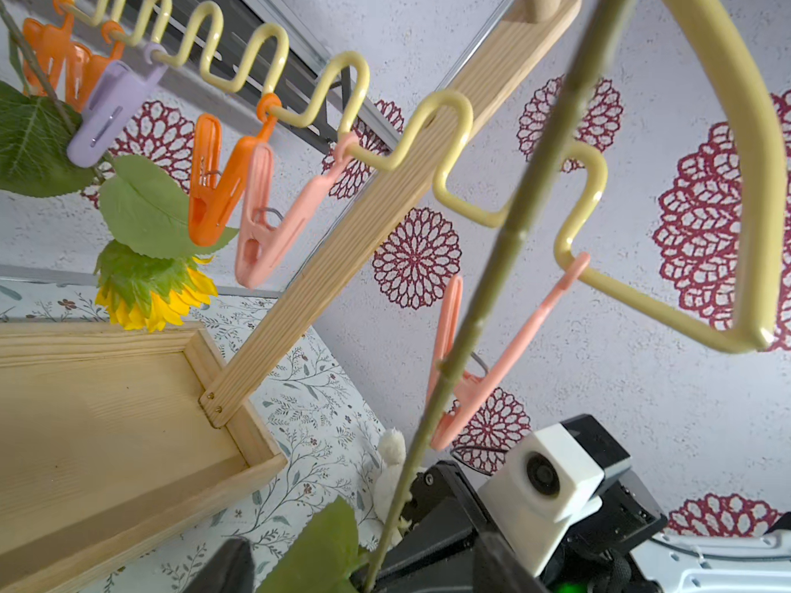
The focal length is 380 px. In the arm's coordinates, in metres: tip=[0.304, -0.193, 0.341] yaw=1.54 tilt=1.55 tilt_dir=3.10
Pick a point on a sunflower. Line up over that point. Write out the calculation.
Sunflower: pixel (159, 296)
Going straight down, the gripper lands: below the image
Offset right in the image ~ -0.107 m
Offset up in the image ~ 0.199 m
Image right, in the arm's axes = (cos(yaw), sin(yaw)) = (cos(1.54), sin(1.54)) = (0.031, 1.000)
Image up, in the arm's axes = (-sin(yaw), cos(yaw)) = (-1.000, 0.031)
Move = offset right * image right + offset up * image up = -0.107 * (0.031, 1.000) + 0.199 * (-1.000, 0.031) = (-0.202, -0.101) m
New position = tip + move = (0.304, -0.193) + (-0.202, -0.101) = (0.102, -0.294) m
Length of the move = sqrt((-0.202)**2 + (-0.101)**2) = 0.226 m
Lined up to begin with (within 0.02 m)? 0.226 >= 0.02, so no
